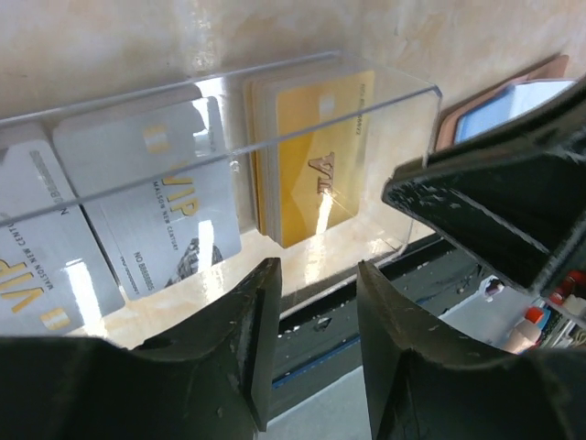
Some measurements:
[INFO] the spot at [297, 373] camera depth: 13.9 in
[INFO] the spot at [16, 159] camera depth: 5.7 in
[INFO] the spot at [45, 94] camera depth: 5.5 in
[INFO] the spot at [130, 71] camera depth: 5.9 in
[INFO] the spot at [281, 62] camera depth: 7.2 in
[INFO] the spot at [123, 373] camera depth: 1.5 in
